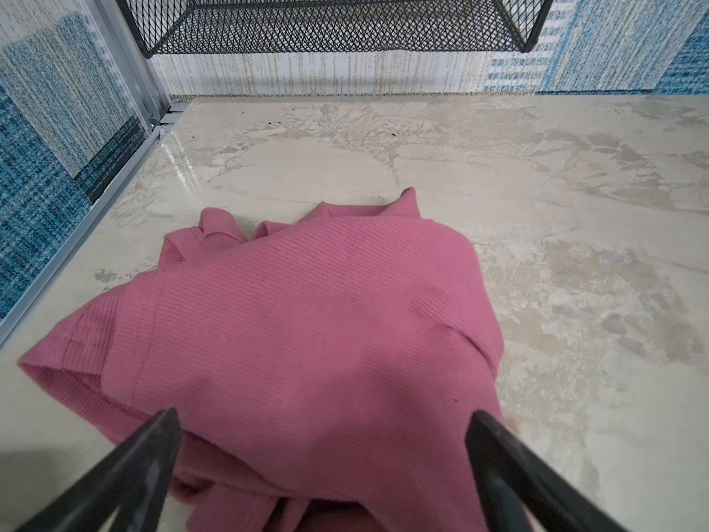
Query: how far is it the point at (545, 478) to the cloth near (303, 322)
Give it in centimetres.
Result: Around 8.2 centimetres.
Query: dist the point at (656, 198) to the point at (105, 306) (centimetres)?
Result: Around 38.3 centimetres.
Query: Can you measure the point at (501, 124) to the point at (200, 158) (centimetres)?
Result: Around 31.8 centimetres.
